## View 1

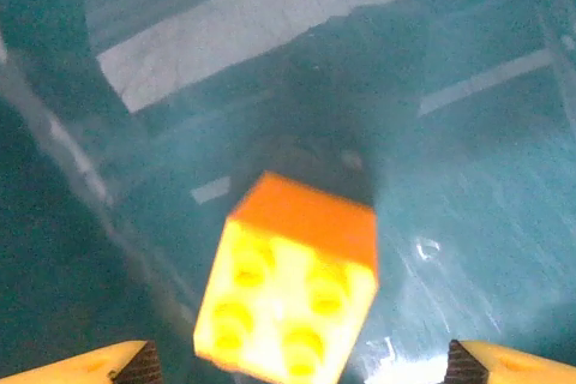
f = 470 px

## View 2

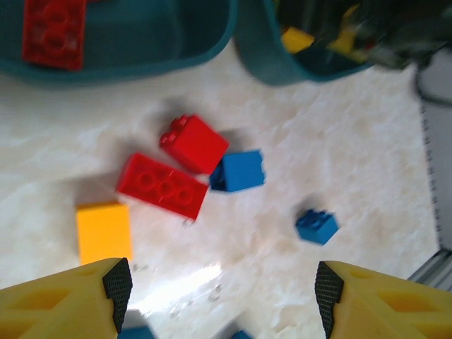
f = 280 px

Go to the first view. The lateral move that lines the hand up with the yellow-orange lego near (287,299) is 4 millimetres to the left.
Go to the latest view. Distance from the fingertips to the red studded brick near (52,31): 177 millimetres.
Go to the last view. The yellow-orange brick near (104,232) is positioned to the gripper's left.
